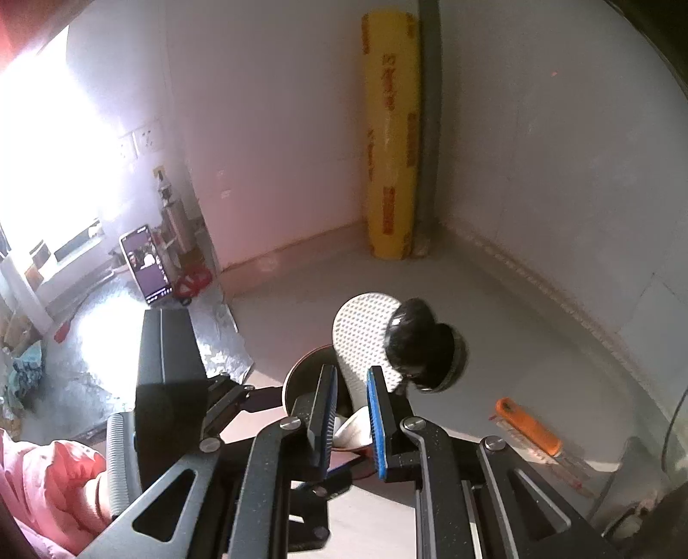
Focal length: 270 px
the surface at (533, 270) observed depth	39.8 centimeters
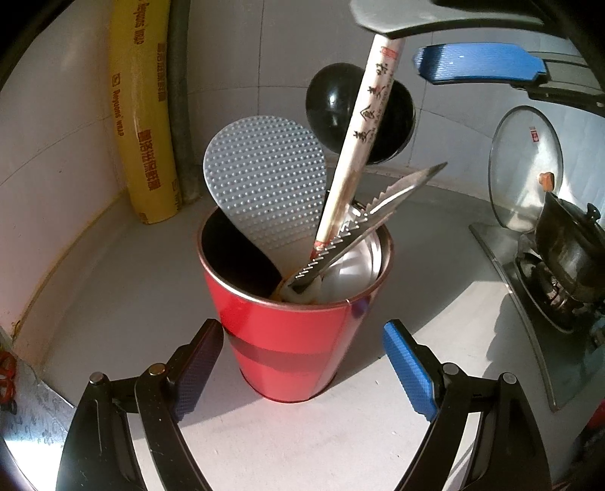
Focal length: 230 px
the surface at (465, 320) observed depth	27.4 centimeters
